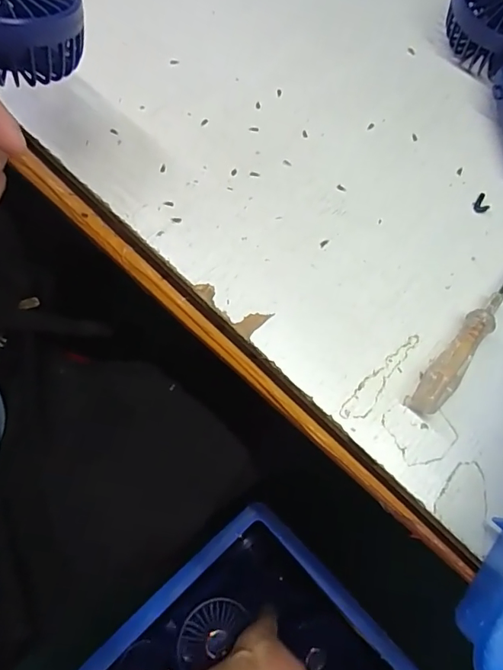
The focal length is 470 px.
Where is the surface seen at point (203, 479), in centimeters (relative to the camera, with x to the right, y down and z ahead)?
(-4.0, 12.2, 39.9)

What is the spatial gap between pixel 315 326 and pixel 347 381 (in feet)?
0.130

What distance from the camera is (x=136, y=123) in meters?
0.345

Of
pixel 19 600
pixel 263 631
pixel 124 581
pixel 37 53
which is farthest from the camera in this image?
pixel 124 581

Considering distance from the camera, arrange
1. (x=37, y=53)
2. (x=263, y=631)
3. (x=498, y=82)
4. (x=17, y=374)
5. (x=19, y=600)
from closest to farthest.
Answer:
(x=37, y=53) < (x=498, y=82) < (x=19, y=600) < (x=17, y=374) < (x=263, y=631)

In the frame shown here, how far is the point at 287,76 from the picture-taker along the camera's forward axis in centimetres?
35.8

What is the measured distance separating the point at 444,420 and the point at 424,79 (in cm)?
26.7

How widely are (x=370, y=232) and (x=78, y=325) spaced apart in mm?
307

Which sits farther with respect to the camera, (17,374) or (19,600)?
(17,374)

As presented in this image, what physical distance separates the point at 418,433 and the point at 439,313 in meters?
0.078

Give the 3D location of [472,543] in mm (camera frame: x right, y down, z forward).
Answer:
(120, 112, 246)

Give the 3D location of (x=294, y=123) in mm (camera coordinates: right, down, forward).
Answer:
(33, -157, 342)

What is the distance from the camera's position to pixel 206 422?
429 millimetres

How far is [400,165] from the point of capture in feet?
1.076

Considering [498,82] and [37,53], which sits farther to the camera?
[498,82]

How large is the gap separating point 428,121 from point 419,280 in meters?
0.136

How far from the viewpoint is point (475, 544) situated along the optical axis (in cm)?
24.5

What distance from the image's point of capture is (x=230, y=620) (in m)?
0.556

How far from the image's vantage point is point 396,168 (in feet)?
1.072

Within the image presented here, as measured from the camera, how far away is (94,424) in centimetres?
42.9

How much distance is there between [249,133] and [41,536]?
348 mm

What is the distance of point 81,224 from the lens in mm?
348

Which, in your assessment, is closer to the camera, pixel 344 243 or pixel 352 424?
pixel 352 424
